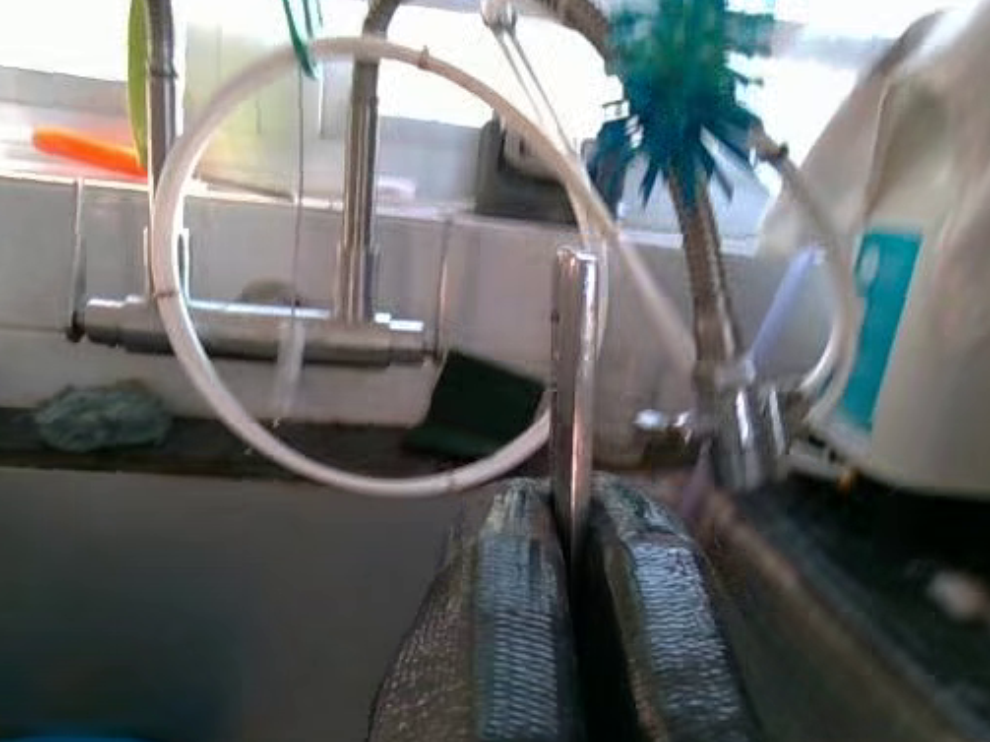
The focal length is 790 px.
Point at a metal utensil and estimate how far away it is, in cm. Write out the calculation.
Position in the image: (573, 376)
Endpoints: (568, 571), (577, 251)
Apparent size = sqrt((577 - 568)^2 + (571 - 251)^2) = 320 px
Real size ≈ 3.5 cm
Distance = focal length * real size / apparent size = 790 * 3.5 / 320 = 8.6 cm
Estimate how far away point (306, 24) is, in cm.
36.9
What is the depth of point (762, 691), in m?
0.062
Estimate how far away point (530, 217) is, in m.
0.475
